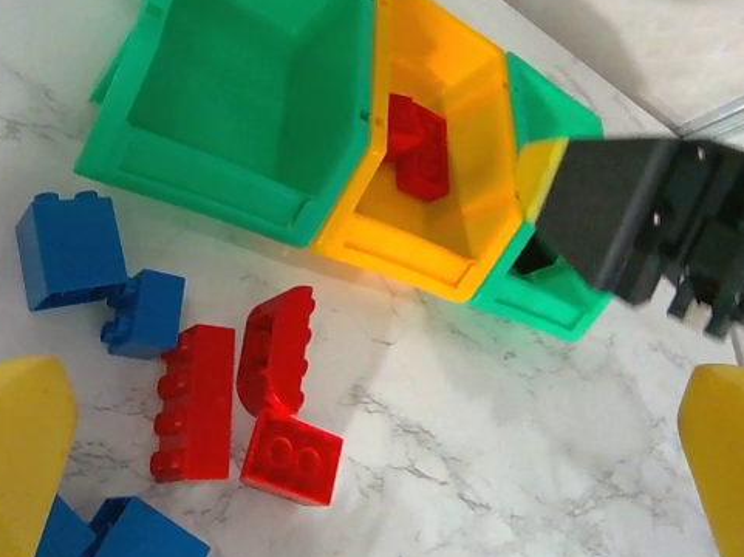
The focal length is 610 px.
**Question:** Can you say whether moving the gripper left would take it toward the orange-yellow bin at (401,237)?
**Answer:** No.

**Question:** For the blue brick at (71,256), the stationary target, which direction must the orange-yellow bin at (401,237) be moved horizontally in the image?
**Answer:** Left.

